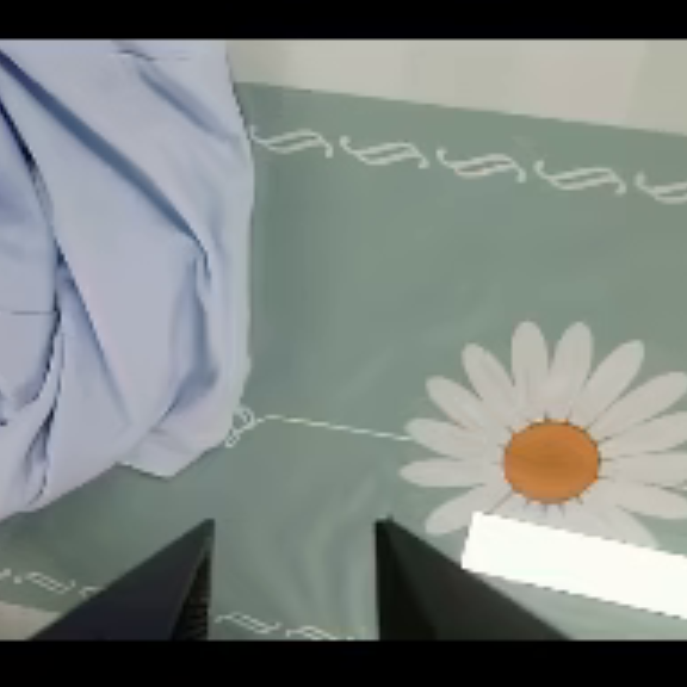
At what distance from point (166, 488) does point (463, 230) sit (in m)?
0.177

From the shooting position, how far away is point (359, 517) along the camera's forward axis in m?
0.366

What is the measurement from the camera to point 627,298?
317 millimetres

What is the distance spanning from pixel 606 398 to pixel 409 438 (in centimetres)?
8.0

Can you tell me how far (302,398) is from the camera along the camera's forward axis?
0.349 metres

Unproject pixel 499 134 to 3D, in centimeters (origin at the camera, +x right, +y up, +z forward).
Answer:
(5.6, 7.5, 30.4)

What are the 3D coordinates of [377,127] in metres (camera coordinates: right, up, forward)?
(0.012, 0.080, 0.309)

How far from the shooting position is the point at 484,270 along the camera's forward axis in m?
0.321

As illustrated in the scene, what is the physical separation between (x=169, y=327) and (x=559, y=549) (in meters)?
0.191

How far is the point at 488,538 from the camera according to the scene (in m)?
0.359

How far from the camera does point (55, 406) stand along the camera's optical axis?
30.3cm

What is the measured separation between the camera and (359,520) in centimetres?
36.6

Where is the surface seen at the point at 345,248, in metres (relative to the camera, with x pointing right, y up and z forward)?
(0.001, 0.037, 0.325)

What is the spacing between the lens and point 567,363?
1.077ft

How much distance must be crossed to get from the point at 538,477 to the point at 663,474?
48 mm

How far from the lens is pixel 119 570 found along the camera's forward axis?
0.393m

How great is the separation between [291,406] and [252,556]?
0.270 feet

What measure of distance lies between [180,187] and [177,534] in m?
0.169
